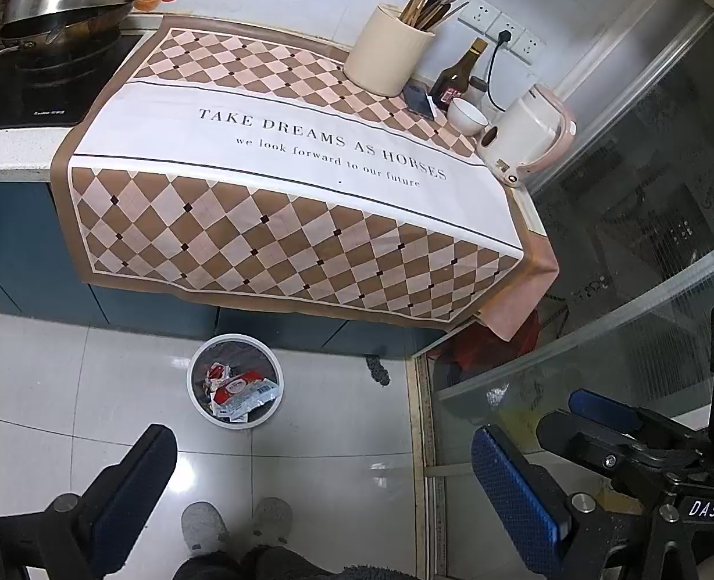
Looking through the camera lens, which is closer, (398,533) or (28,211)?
(28,211)

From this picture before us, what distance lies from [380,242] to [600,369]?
2.069ft

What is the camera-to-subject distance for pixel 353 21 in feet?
2.454

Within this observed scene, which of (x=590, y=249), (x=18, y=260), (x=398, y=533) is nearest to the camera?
(x=18, y=260)

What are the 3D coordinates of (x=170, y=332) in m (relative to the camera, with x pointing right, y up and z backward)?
(-0.590, -0.126, -1.023)

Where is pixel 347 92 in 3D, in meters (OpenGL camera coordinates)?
(-0.012, 0.458, -0.742)

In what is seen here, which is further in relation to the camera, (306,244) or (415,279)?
(415,279)

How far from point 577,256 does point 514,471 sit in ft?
3.233

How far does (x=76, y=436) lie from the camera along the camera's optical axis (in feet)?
2.606

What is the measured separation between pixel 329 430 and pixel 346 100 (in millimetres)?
1016

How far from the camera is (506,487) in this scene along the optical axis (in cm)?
8.8

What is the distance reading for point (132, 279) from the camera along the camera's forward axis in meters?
0.623

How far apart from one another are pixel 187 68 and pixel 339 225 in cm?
48.4

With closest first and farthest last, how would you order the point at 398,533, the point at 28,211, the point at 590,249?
1. the point at 28,211
2. the point at 590,249
3. the point at 398,533

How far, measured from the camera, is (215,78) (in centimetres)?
59.7

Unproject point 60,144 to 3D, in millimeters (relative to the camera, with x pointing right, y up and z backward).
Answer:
(-455, 248, -387)

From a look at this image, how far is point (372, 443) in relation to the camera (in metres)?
1.216

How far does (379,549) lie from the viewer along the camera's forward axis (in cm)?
102.9

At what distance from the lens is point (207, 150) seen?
1.612ft

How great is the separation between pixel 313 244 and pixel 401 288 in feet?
0.760

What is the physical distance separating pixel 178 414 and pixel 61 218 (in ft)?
2.473

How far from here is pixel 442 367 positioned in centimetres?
139.0

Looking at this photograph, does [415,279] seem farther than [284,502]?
No
